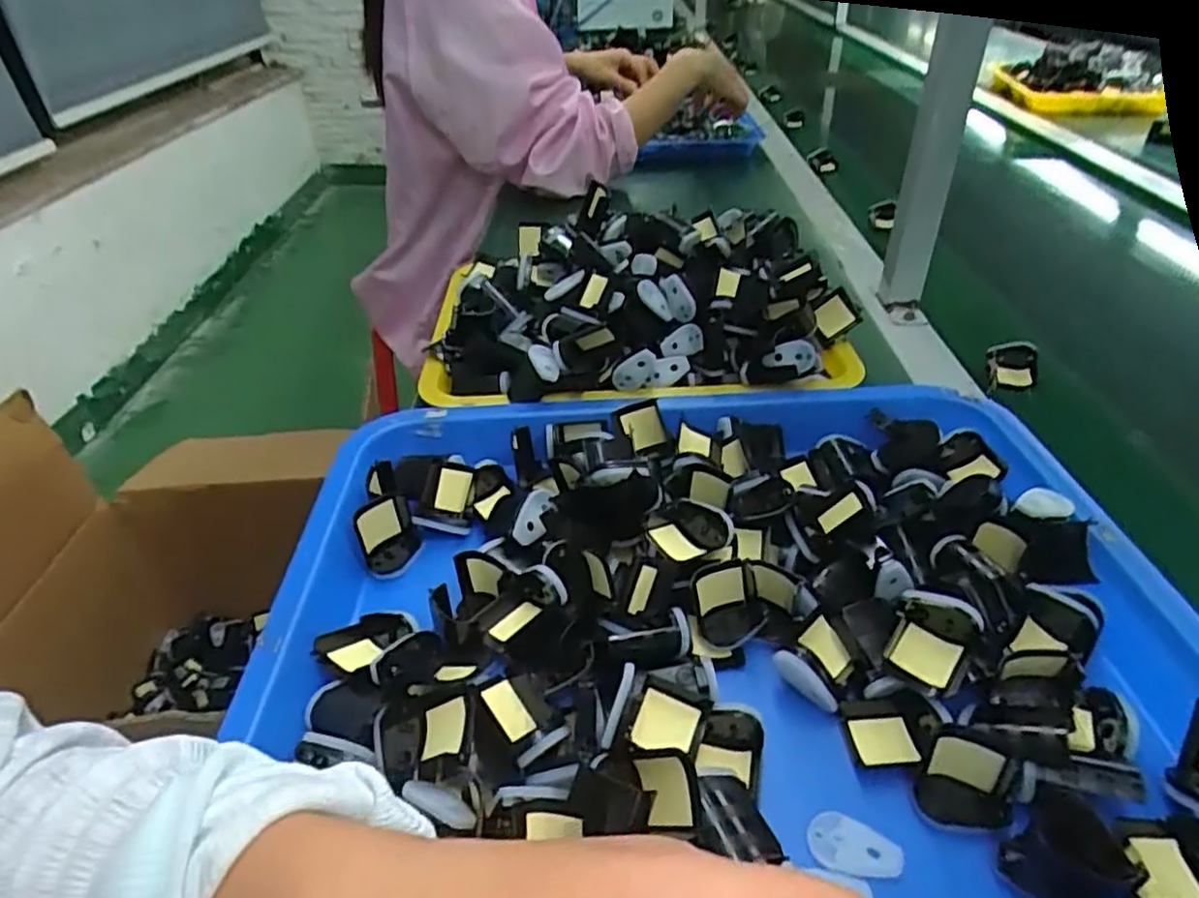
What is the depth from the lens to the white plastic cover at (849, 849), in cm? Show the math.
Opposite edges: (807, 827), (901, 874)
Actual span across the line of sight ≈ 4.2 cm
Apparent span = √((901 − 807)² + (874 − 827)²) = 105 px
Focal length ≈ 710 px
Depth = focal length × actual span ÷ apparent span = 710 × 4.2 ÷ 105 = 28.4 cm
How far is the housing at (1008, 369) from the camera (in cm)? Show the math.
Opposite edges: (985, 365), (1038, 365)
Actual span across the line of sight ≈ 4.3 cm
Apparent span = 1038 − 985 = 53 px
Depth = focal length × actual span ÷ apparent span = 710 × 4.3 ÷ 53 = 57.6 cm
